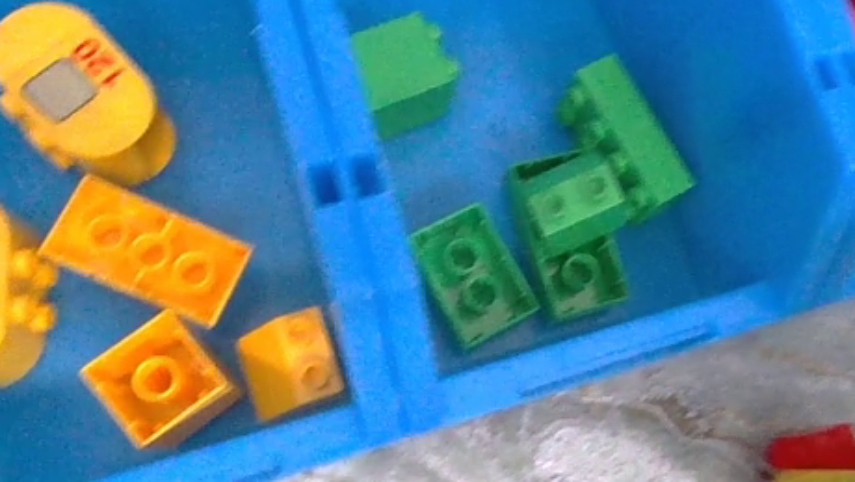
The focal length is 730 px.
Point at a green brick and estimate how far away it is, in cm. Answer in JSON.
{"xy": [605, 110], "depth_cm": 29.0}
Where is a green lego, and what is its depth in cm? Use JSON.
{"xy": [407, 69], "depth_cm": 27.8}
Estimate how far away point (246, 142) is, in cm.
29.4
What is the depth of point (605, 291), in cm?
29.2
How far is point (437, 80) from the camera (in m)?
0.28
